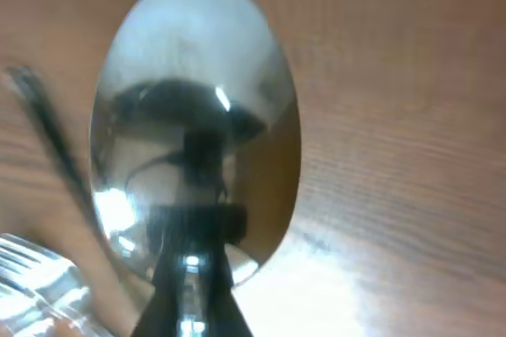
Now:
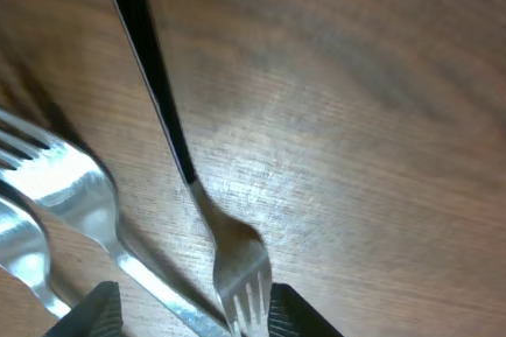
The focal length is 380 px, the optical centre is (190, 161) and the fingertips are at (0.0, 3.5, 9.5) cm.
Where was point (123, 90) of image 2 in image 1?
[79, 229]
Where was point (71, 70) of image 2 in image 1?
[54, 222]
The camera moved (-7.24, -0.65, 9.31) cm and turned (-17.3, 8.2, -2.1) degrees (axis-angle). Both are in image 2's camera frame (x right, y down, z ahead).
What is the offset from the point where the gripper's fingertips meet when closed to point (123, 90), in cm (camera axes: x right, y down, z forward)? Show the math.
Same point in image 1: (79, 229)
Lens distortion: small
With the camera's turn undone = (79, 229) rotated by (17.3, -8.2, 2.1) degrees = (17, 108)
Parallax in x = 17 − 123 = -106 px
Pixels from centre = 17 − 190 = -173 px
Depth = (focal length × move right − pixels from centre × move ahead) ÷ parallax = (380 × (-7.24) − (-173) × 9.31) ÷ (-106) = (-2751.2 − (-1610.63)) ÷ (-106) = -1140.57 ÷ (-106) = 10.8 cm
Right of the camera = (x − centre x) × depth ÷ focal length = (123 − 190) × 10.8 ÷ 380 = -1.9 cm
Down from the camera = (y − centre y) × depth ÷ focal length = (90 − 161) × 10.8 ÷ 380 = -2.0 cm
From the fingertips = (right, down, depth) − fingertips = (-1.9, -2.0, 10.8) − (0.0, 3.5, 9.5) = (-1.9, -5.5, 1.3) cm
Would closing now pinch that exact spot? no
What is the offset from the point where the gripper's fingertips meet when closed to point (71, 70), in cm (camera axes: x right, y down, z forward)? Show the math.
Same point in image 1: (54, 222)
Lens distortion: small
With the camera's turn undone = (54, 222) rotated by (17.3, -8.2, 2.1) degrees = (-11, 100)
Parallax in x = -11 − 71 = -82 px
Pixels from centre = -11 − 190 = -201 px
Depth = (focal length × move right − pixels from centre × move ahead) ÷ parallax = (380 × (-7.24) − (-201) × 9.31) ÷ (-82) = (-2751.2 − (-1871.31)) ÷ (-82) = -879.89 ÷ (-82) = 10.7 cm
Right of the camera = (x − centre x) × depth ÷ focal length = (71 − 190) × 10.7 ÷ 380 = -3.4 cm
Down from the camera = (y − centre y) × depth ÷ focal length = (70 − 161) × 10.7 ÷ 380 = -2.6 cm
From the fingertips = (right, down, depth) − fingertips = (-3.4, -2.6, 10.7) − (0.0, 3.5, 9.5) = (-3.4, -6.1, 1.2) cm
Would closing now pinch that exact spot? no
